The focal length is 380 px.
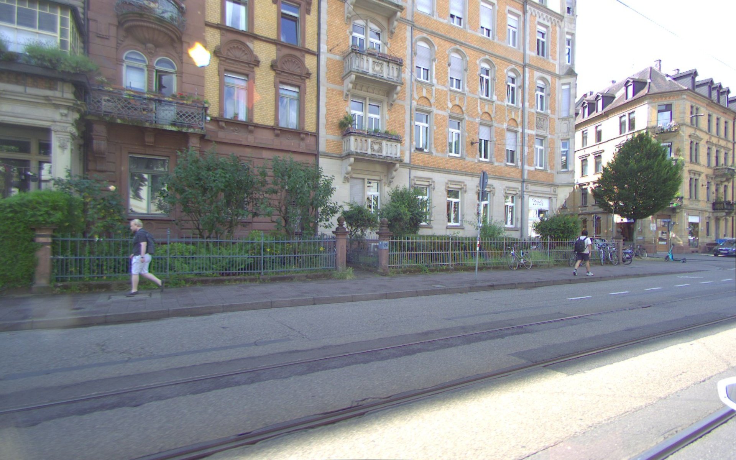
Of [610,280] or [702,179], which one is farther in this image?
[702,179]

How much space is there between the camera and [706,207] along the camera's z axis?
41175 millimetres

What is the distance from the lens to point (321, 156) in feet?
59.5

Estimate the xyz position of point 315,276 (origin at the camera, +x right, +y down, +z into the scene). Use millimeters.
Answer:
(-1683, 1279, 11499)

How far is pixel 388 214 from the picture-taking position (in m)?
13.6

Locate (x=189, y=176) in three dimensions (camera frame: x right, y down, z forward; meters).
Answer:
(-5.37, -1.59, 11.14)

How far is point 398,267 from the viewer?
1324cm

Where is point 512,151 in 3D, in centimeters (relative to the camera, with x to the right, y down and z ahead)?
(961, -527, 2555)

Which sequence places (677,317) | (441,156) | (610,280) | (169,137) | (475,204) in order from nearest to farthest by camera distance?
(677,317) < (610,280) < (169,137) < (441,156) < (475,204)

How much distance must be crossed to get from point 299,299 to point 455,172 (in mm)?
16250

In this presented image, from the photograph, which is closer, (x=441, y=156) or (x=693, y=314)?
(x=693, y=314)

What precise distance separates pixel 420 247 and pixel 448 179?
9365mm

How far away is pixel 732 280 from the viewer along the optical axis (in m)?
12.8

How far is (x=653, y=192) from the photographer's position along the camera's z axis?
25.8 meters

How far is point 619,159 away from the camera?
2790 cm

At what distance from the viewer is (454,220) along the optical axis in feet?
75.3

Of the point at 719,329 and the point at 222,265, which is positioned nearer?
the point at 719,329

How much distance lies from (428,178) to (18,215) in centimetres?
1751

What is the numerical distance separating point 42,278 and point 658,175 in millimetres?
32682

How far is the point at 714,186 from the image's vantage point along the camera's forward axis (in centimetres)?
4256

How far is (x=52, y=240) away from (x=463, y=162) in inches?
778

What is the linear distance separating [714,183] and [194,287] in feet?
180

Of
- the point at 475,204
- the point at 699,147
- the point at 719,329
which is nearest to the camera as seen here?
the point at 719,329
